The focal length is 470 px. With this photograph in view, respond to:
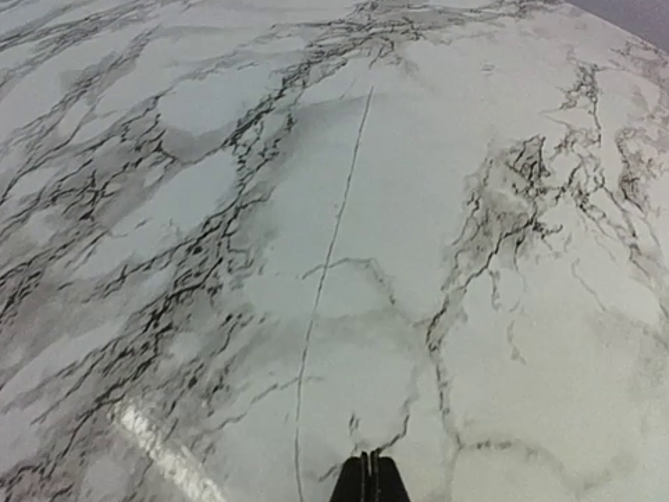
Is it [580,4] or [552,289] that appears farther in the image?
[580,4]

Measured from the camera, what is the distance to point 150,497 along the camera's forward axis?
95 millimetres

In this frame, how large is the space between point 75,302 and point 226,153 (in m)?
0.080

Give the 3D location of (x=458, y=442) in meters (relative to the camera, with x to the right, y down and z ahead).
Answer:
(0.031, 0.050, 0.112)

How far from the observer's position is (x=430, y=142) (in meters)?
0.193

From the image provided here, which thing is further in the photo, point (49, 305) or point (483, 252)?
point (483, 252)

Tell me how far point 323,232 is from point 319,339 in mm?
40

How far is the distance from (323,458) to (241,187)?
0.097 m

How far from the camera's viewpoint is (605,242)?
6.47 inches

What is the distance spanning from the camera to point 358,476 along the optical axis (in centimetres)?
8.3

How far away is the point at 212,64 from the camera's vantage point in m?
0.220

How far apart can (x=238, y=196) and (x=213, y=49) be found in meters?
0.117

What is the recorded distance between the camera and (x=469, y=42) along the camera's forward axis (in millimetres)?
271

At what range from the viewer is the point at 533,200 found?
0.575 feet

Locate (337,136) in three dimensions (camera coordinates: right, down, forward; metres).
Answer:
(0.001, -0.046, 0.188)

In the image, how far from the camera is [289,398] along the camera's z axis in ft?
0.382

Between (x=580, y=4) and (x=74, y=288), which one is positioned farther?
(x=580, y=4)

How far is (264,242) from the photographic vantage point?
0.149m

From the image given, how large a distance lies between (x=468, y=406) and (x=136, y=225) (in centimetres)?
11.7

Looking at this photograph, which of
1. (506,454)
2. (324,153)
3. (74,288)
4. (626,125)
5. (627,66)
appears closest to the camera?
(506,454)

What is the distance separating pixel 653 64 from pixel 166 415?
0.428 m

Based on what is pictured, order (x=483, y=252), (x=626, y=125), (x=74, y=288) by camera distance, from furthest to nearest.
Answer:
(x=626, y=125), (x=483, y=252), (x=74, y=288)

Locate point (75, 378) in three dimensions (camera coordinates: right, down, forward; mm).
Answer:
(-70, 35, 112)
